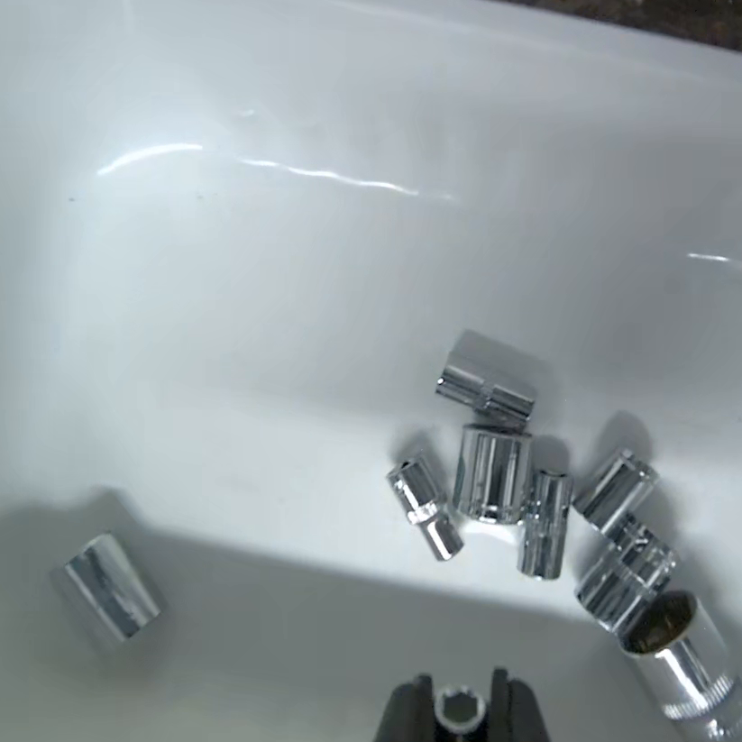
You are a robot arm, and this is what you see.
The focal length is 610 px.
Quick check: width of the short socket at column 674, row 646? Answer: About 2.2 cm.
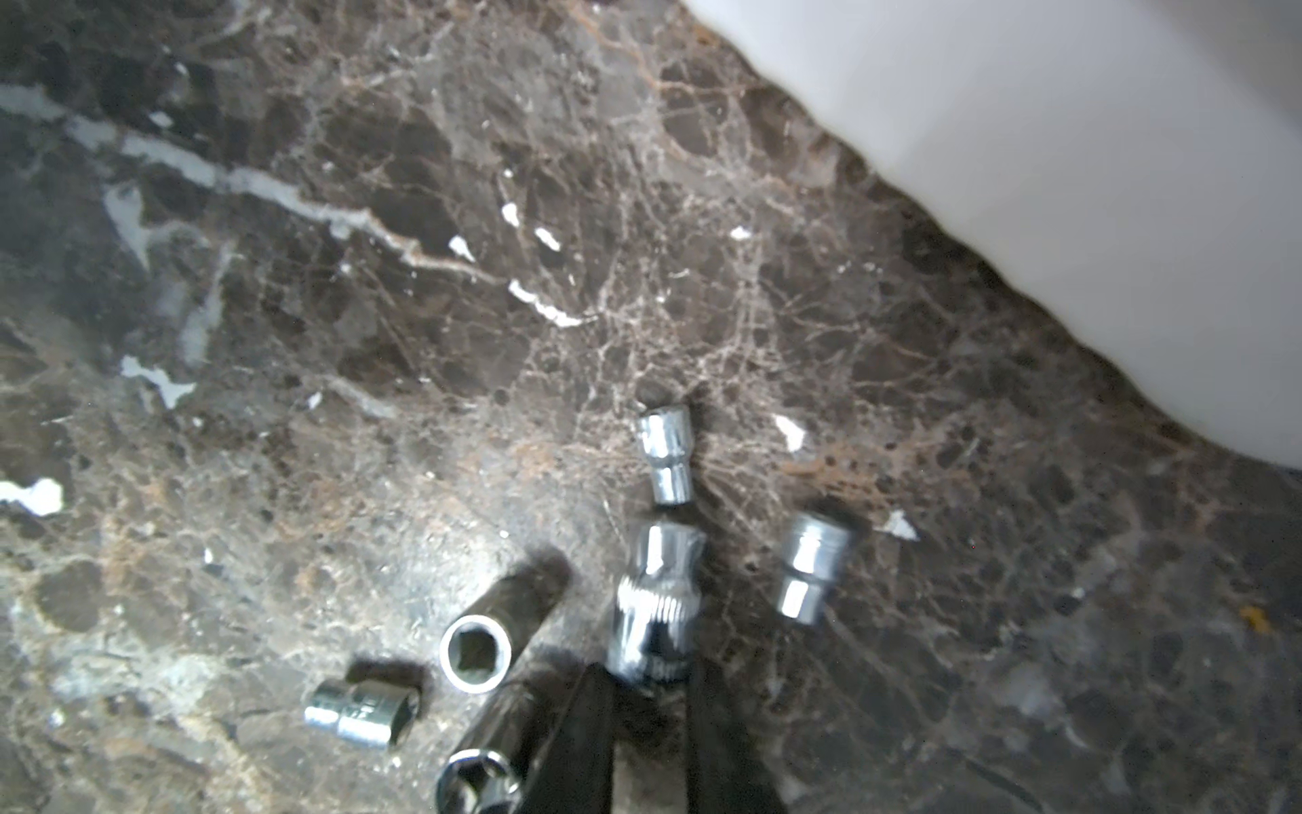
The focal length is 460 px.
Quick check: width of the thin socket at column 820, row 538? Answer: About 1.1 cm.
